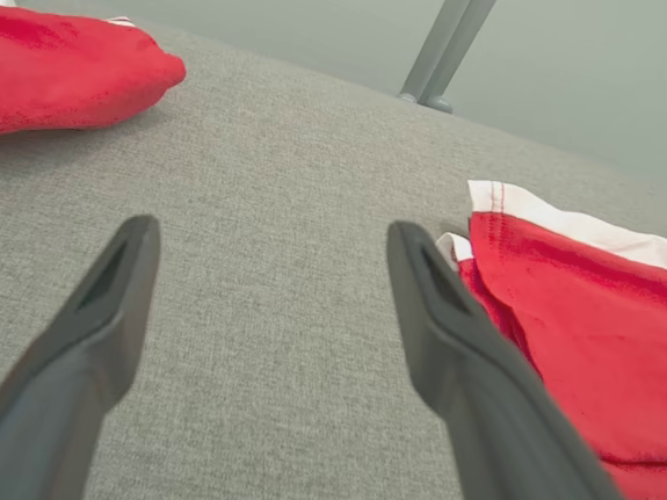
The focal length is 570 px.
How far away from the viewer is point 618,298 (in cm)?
29.1

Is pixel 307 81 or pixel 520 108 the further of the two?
pixel 520 108

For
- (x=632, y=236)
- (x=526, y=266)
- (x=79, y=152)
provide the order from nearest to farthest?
(x=79, y=152), (x=526, y=266), (x=632, y=236)

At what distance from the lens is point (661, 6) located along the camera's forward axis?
2.388 ft

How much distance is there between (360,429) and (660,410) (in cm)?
13.1

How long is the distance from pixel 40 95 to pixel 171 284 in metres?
0.094

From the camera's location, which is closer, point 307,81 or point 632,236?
point 632,236

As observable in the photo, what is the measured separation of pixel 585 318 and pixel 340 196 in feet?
0.414

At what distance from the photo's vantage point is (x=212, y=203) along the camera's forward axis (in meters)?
0.256

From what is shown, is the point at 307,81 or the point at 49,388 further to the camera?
the point at 307,81

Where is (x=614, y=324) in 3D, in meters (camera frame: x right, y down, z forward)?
(0.126, 0.033, 0.277)

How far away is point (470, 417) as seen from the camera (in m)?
0.074

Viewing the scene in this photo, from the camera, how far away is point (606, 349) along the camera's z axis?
0.876 ft

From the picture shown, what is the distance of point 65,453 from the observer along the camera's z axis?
0.065 meters

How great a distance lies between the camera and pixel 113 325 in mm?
77

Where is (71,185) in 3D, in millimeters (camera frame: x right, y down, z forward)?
(-113, -28, 231)

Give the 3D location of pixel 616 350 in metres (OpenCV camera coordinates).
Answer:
(0.123, 0.044, 0.268)

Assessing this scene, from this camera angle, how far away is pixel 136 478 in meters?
0.167

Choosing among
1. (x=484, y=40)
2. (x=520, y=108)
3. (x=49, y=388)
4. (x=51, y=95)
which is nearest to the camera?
(x=49, y=388)

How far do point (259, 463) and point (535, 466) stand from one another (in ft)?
0.444

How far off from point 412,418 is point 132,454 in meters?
0.101

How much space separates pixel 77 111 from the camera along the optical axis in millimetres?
223

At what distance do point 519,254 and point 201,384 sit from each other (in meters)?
0.169
